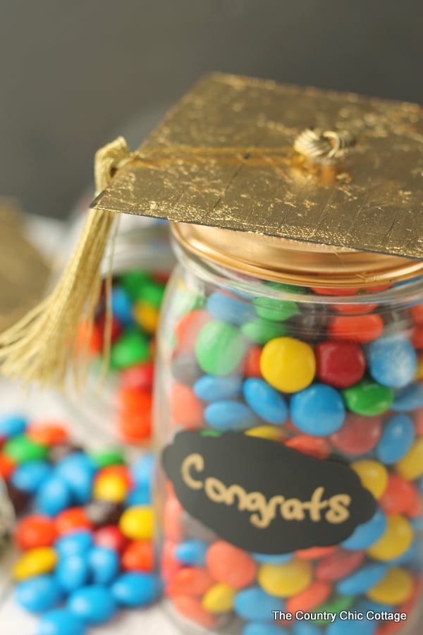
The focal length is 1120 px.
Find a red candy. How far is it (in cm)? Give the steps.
Location: (356, 327)
Opposite edges: (328, 328), (383, 327)
Apparent size = sqrt((383 - 328)^2 + (328 - 327)^2) = 55 px
Real size ≈ 1.3 cm
Distance = focal length * real size / apparent size = 1120 * 1.3 / 55 = 26.5 cm
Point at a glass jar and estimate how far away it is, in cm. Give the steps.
Location: (129, 331)
Opposite edges: (112, 441), (137, 216)
Apparent size = sqrt((137 - 112)^2 + (441 - 216)^2) = 226 px
Real size ≈ 8.1 cm
Distance = focal length * real size / apparent size = 1120 * 8.1 / 226 = 40.1 cm
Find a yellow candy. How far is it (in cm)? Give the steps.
Location: (287, 364)
Opposite edges: (264, 347), (311, 381)
Apparent size = sqrt((311 - 264)^2 + (381 - 347)^2) = 58 px
Real size ≈ 1.4 cm
Distance = focal length * real size / apparent size = 1120 * 1.4 / 58 = 27.0 cm
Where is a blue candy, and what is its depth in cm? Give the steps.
Location: (318, 410)
Opposite edges: (290, 405), (345, 415)
Apparent size = sqrt((345 - 290)^2 + (415 - 405)^2) = 56 px
Real size ≈ 1.3 cm
Distance = focal length * real size / apparent size = 1120 * 1.3 / 56 = 26.0 cm
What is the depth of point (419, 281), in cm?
27.1
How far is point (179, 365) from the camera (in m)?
0.28
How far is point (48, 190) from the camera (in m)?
0.53
